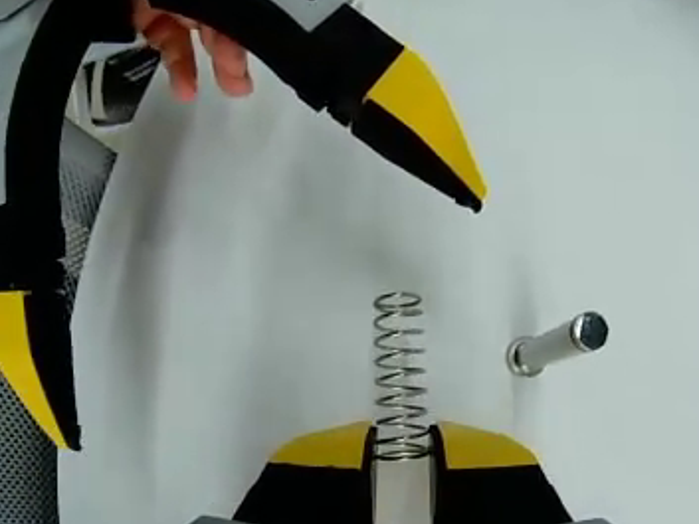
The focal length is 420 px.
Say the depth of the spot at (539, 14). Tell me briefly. Approximately 23.8 cm.
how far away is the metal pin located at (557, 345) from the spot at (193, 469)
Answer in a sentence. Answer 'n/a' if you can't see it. I'd say 14.4 cm.
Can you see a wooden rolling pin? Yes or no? no
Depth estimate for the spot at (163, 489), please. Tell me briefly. Roughly 14.5 cm from the viewpoint.
